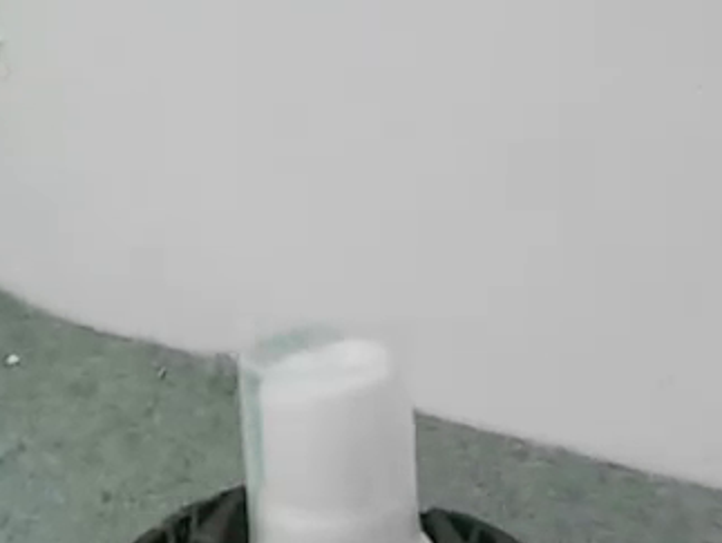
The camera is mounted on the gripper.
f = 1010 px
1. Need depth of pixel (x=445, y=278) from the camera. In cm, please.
Estimated at 45.5 centimeters.
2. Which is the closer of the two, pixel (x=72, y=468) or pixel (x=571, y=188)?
The closer one is pixel (x=571, y=188).
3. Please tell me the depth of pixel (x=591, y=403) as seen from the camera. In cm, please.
44.7 centimeters.
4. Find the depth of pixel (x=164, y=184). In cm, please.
About 53.1 centimeters from the camera.
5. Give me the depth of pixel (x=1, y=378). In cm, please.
I'd say 58.6 centimeters.
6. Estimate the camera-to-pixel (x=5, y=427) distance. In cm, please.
Estimated at 54.9 centimeters.
